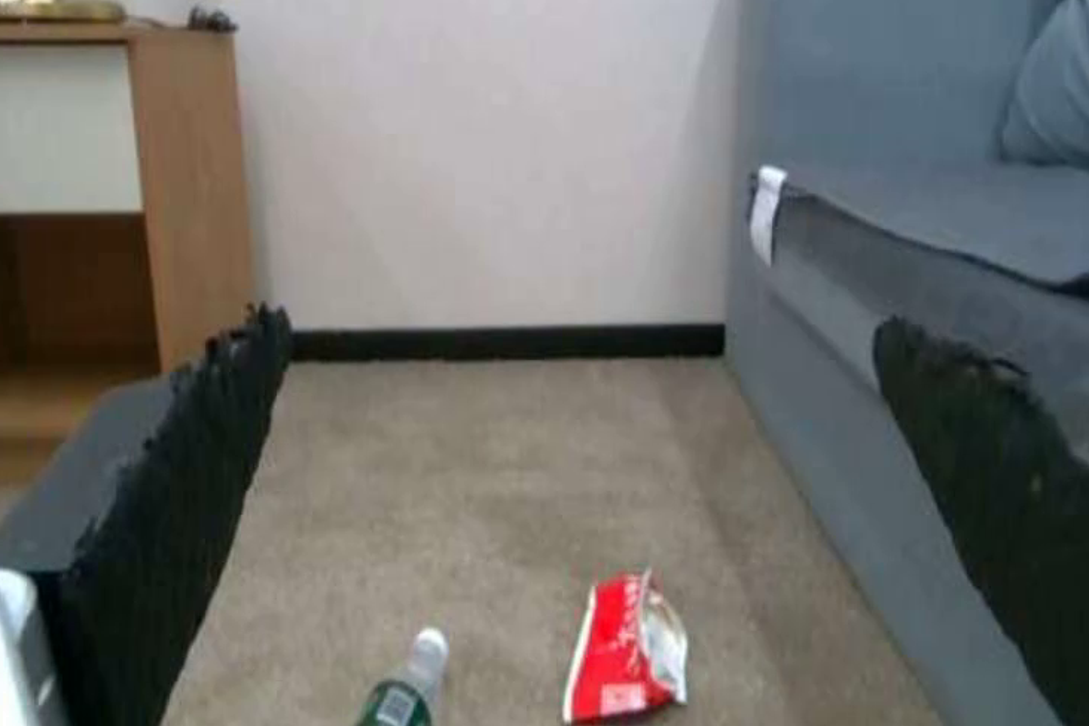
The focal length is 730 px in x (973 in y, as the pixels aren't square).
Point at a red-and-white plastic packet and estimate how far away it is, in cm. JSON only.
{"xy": [628, 661], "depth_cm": 66.1}
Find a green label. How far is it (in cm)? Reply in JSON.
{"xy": [394, 710], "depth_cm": 53.7}
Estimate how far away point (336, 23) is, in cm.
122.9
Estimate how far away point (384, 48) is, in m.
1.237
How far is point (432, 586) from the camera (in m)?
0.786
